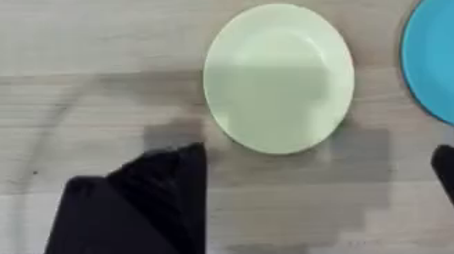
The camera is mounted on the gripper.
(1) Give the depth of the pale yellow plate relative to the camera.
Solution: Depth: 15.3 in.
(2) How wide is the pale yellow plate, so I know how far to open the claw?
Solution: Maybe 4.5 in.
